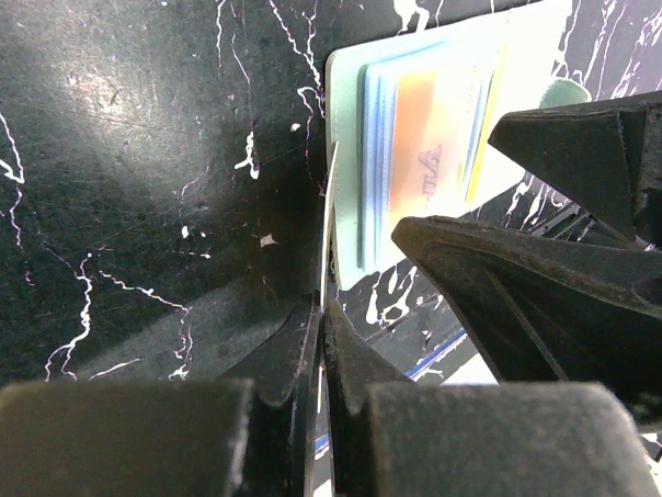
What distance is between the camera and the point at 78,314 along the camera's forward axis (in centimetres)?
12.4

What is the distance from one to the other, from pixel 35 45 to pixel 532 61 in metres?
0.217

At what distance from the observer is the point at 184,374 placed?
0.165 metres

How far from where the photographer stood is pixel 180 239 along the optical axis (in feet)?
0.445

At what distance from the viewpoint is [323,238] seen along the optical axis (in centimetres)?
16.5

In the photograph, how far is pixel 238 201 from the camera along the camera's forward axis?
144mm

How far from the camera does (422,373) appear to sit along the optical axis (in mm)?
335

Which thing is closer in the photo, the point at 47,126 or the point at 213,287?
the point at 47,126

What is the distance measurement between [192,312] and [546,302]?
11.4cm

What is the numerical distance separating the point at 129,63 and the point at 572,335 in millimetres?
134

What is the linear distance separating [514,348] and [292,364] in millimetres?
80

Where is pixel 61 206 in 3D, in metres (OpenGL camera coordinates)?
(-0.068, 0.011, -0.108)

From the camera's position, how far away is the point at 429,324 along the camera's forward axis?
0.304m

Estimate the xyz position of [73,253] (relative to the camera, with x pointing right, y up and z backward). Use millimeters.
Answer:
(-70, -1, -115)

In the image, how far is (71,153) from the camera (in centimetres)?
10.4

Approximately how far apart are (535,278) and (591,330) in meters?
0.019

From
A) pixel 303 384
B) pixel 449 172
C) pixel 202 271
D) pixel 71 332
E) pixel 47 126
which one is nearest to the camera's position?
pixel 303 384

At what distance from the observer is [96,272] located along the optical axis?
12.2cm

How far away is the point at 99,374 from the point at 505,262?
0.131m

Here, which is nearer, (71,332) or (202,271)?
(71,332)

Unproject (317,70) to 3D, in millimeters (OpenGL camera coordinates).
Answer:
(-4, 58, -141)

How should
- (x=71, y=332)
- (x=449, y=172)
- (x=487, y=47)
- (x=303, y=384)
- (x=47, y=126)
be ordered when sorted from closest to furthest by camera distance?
(x=303, y=384), (x=47, y=126), (x=71, y=332), (x=487, y=47), (x=449, y=172)
